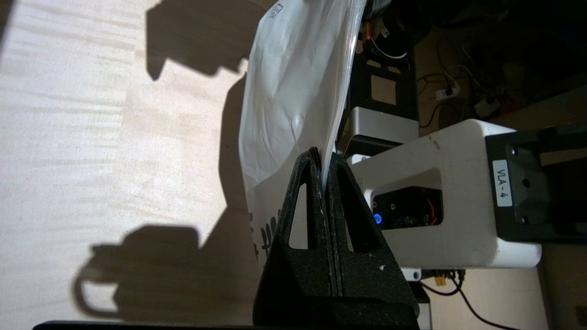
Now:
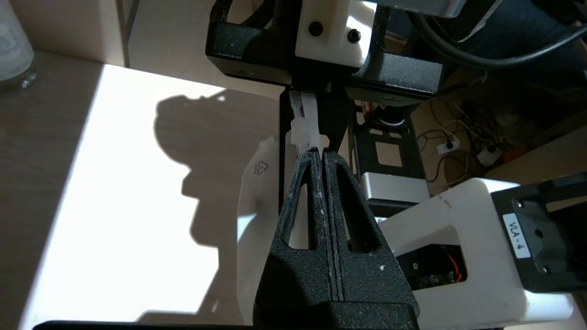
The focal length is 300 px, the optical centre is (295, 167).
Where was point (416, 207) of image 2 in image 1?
[402, 147]
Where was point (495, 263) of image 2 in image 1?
[473, 210]
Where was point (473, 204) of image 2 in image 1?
[464, 147]
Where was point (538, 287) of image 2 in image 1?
[512, 236]
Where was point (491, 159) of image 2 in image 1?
[488, 111]
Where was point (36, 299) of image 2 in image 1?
out of view
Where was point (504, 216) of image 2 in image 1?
[494, 162]
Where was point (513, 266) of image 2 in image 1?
[492, 214]
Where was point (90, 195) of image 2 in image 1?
[24, 96]
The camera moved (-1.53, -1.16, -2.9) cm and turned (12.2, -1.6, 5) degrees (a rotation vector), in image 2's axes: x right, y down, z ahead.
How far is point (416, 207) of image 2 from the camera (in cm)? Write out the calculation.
Match in image 1: (402, 147)
Lens distortion: small
Without the rotation = (402, 147) rotated by (-12.2, 1.6, -5) degrees = (413, 201)
Disparity in y = 201 - 207 = -6 px, too small to triangulate
Depth ~ 39.4 cm
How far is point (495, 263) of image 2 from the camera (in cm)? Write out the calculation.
Match in image 1: (473, 210)
Lens distortion: small
Without the rotation = (473, 210) rotated by (-12.2, 1.6, -5) degrees = (500, 262)
Disparity in x = 500 - 495 = 5 px, too small to triangulate
Depth ~ 28.3 cm
